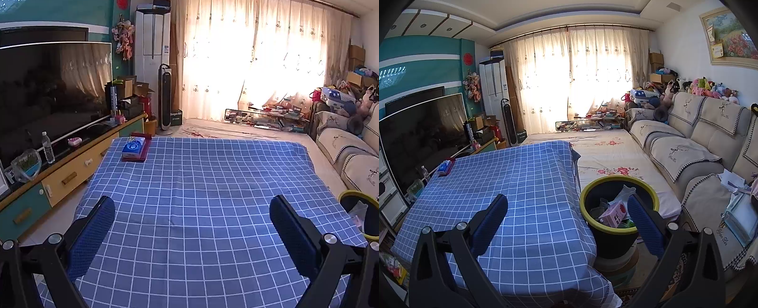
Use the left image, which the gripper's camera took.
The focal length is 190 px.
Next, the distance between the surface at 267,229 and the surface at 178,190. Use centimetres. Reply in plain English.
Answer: About 20.7 centimeters, straight-line.
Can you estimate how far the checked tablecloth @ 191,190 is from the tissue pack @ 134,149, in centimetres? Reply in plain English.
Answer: Around 21.5 centimeters, point to point.
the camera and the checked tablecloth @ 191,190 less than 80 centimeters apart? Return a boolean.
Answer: true
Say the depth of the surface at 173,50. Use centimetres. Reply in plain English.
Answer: Roughly 264.2 centimeters from the viewpoint.
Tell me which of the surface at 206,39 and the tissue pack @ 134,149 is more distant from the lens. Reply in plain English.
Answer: The more distant is the surface at 206,39.
